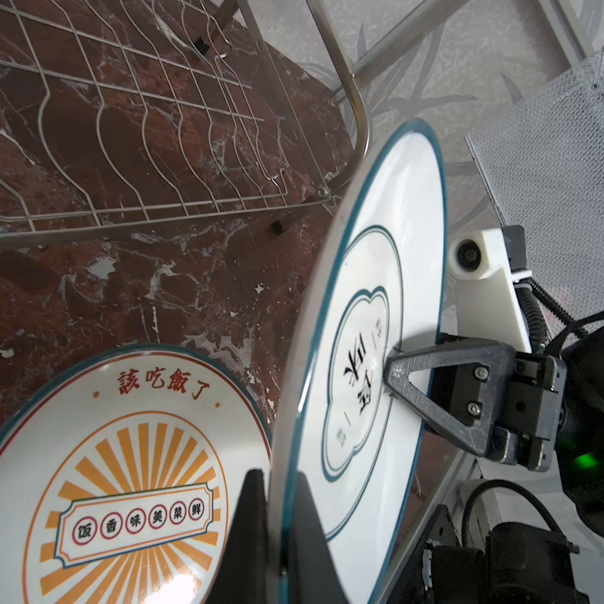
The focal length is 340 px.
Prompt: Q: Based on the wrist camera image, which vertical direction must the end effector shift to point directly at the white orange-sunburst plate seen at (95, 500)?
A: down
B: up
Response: A

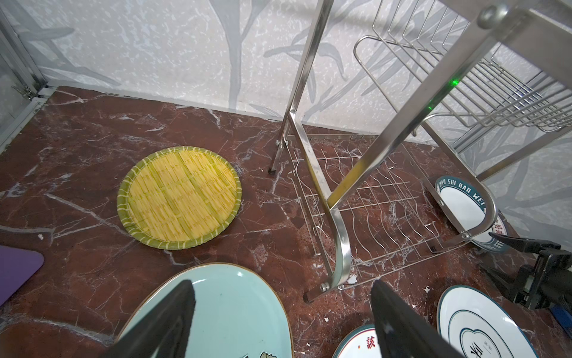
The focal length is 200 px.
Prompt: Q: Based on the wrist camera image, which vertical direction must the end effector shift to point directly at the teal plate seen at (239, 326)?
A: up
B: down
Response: B

